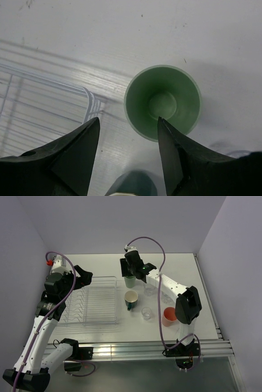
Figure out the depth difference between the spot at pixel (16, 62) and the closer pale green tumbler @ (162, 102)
5.4cm.
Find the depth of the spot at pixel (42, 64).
36.5cm.
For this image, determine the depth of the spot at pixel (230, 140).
30.0cm.
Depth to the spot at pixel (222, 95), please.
30.6cm.
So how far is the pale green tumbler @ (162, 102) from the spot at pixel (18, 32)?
34.0cm.
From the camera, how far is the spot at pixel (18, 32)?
37.8cm.
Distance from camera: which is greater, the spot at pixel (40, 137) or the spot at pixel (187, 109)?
The spot at pixel (40, 137).
